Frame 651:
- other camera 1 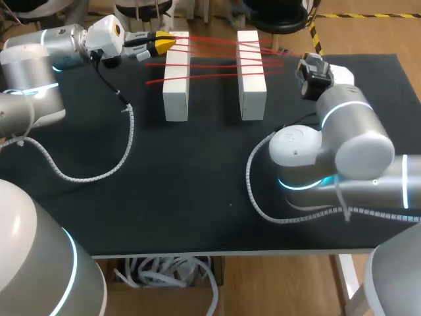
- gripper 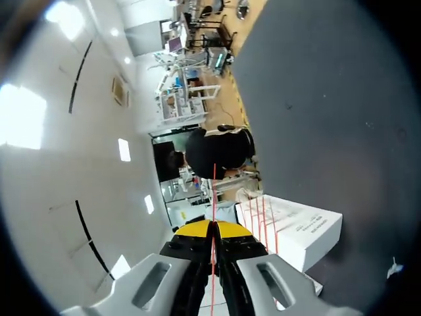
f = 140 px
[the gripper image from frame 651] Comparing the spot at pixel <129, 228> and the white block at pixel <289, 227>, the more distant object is the spot at pixel <129, 228>.
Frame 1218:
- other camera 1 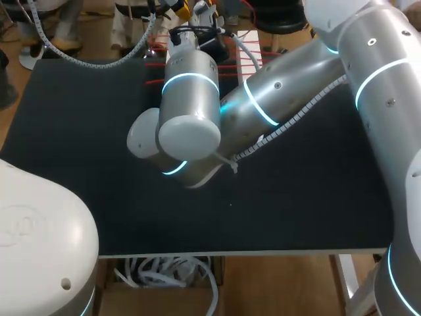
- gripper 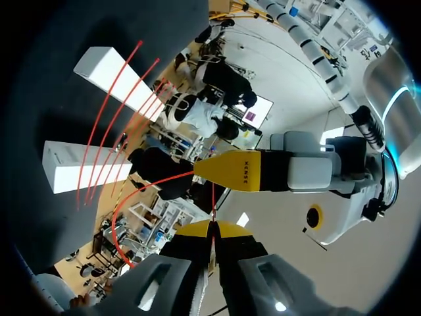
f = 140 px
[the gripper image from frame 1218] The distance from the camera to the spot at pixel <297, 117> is 3.18m.
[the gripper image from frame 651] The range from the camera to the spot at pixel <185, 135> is 5.84m.
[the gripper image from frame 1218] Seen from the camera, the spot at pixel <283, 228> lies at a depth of 1.89m.
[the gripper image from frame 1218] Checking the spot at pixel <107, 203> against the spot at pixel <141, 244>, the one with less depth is the spot at pixel <107, 203>.
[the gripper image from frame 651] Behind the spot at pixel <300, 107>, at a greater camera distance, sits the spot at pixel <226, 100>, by 2.40m.
